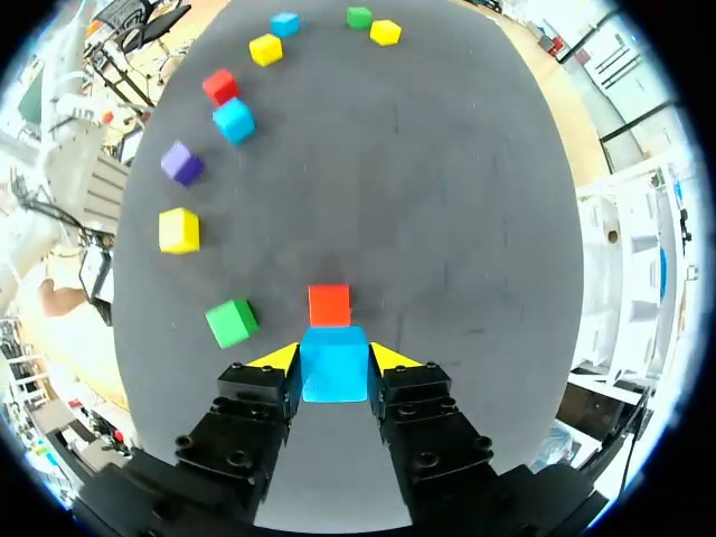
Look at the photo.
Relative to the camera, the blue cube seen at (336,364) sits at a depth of 103 millimetres.
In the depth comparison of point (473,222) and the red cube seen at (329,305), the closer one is the red cube seen at (329,305).
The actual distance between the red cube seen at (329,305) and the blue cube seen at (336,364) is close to 73 millimetres.
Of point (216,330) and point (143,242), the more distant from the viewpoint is point (143,242).
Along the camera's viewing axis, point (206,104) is 207 millimetres out.
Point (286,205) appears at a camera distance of 207 millimetres.
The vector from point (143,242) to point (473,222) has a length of 360 millimetres.
